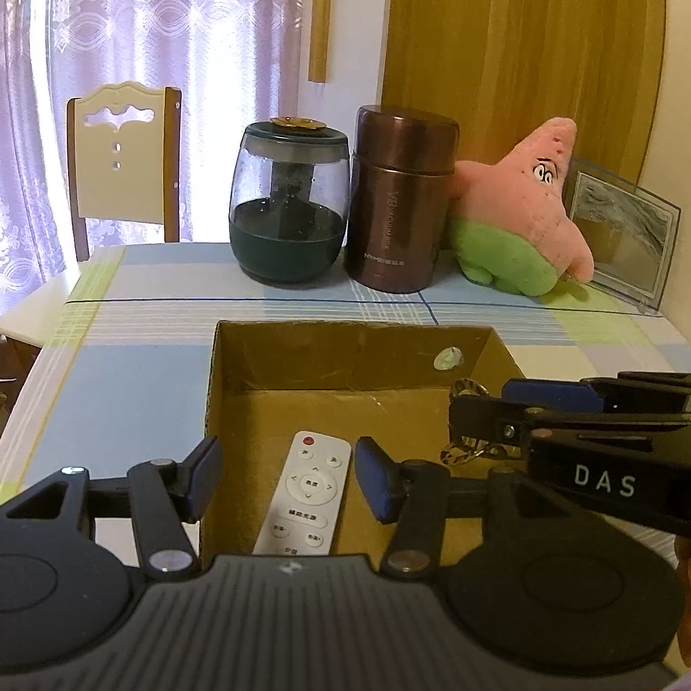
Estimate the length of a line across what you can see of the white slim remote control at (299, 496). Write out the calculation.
Actual size ≈ 3.9 cm
Opposite edges: (275, 490), (340, 507)
Size in pixels = sqrt((340 - 275)^2 + (507 - 490)^2) = 67 px
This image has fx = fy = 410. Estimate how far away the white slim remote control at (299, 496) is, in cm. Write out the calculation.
Depth = focal length * actual size / size in pixels = 410 * 3.9 / 67 = 23.9 cm
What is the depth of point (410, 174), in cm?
36.4
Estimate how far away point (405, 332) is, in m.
0.29
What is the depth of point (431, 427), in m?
0.29
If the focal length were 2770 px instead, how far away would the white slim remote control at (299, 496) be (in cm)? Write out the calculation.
Depth = focal length * actual size / size in pixels = 2770 * 3.9 / 67 = 161.2 cm
